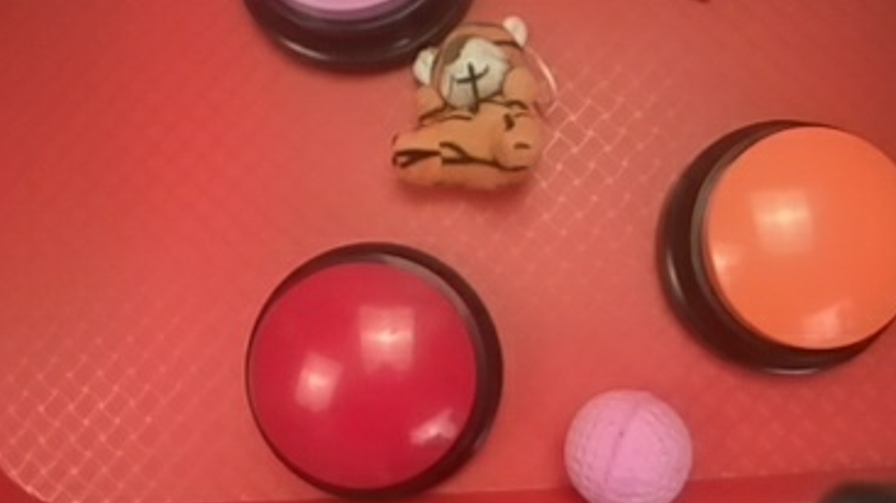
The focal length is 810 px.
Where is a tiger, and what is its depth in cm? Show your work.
Pixel: (479, 118)
Edge pixels: (473, 25), (473, 189)
Size in pixels = 189 - 25 = 164 px
True size ≈ 5.3 cm
Depth = focal length · true size / size in pixels = 810 · 5.3 / 164 = 26.2 cm
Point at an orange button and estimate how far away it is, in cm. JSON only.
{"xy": [802, 238], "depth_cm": 24.3}
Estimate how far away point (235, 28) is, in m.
0.28
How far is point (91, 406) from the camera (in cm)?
27.2
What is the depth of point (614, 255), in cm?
27.9
